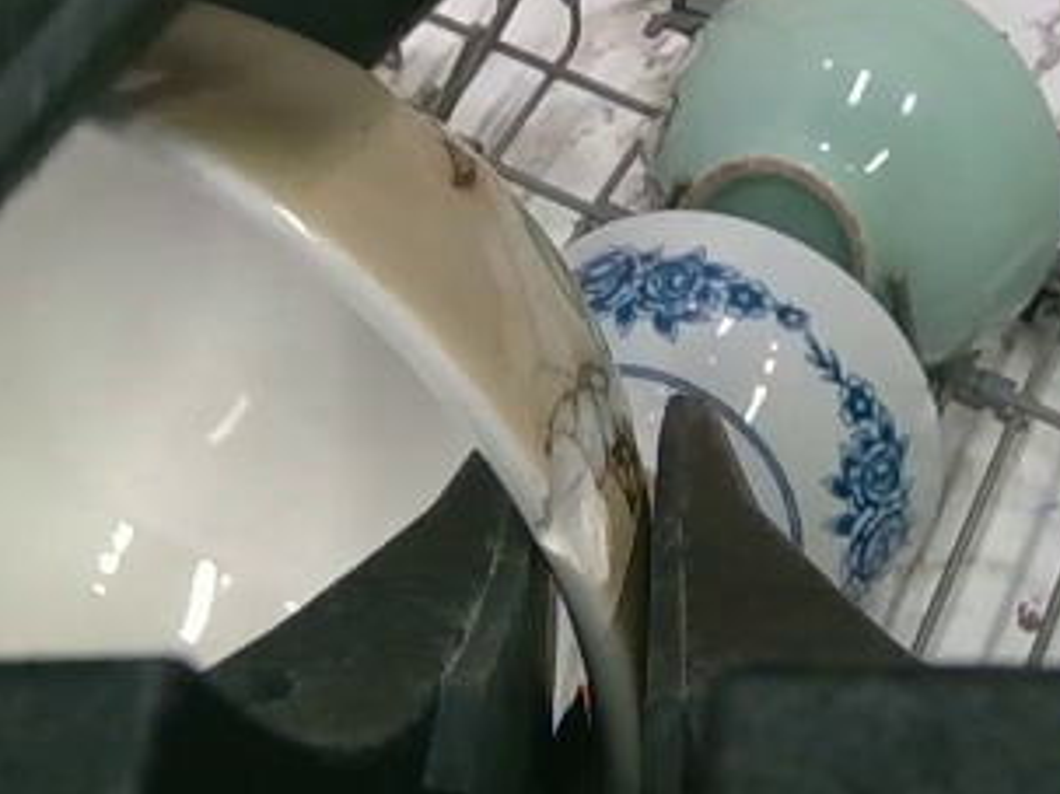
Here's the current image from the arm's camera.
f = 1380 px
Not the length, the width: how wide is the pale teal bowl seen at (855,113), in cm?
11.1 cm
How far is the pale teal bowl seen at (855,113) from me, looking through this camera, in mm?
341 mm
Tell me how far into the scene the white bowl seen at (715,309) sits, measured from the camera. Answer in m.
0.307 m
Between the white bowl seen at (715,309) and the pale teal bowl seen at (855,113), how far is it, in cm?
6.8 cm
